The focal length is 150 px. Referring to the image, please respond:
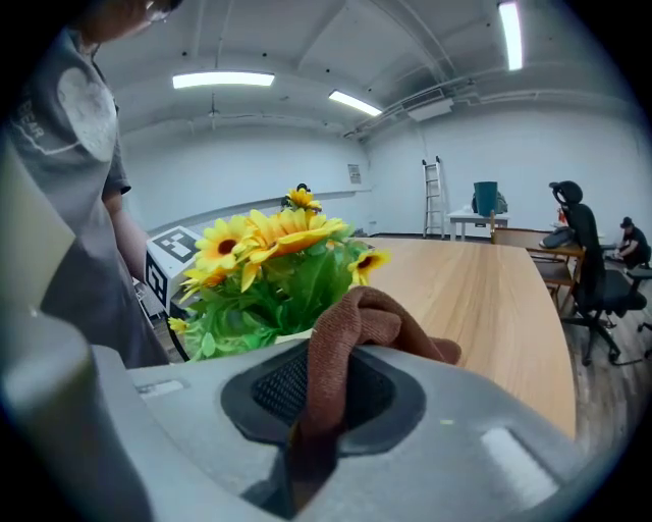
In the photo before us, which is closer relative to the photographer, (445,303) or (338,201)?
(445,303)

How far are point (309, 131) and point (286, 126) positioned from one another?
581mm

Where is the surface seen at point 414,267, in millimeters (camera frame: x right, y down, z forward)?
(238, 18, 395)

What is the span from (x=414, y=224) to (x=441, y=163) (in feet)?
5.628

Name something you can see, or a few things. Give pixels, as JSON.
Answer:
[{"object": "cloth", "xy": [350, 343]}]

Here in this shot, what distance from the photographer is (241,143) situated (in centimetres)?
233.1

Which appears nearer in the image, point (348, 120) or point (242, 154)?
point (242, 154)

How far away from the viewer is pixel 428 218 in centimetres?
351.7

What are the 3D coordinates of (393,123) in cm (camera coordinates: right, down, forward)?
(178.8, -378.4, 319.3)

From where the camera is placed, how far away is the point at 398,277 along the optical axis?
1.177 feet

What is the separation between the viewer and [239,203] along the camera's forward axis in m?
2.553

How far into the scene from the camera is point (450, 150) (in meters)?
2.478

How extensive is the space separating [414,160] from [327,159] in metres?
2.246

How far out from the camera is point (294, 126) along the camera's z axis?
9.307 feet

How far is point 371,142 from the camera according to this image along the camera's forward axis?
153.69 inches

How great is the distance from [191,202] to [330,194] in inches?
119.30

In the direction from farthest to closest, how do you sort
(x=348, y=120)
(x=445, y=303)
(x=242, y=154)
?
1. (x=348, y=120)
2. (x=242, y=154)
3. (x=445, y=303)

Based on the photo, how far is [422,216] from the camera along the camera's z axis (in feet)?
11.814
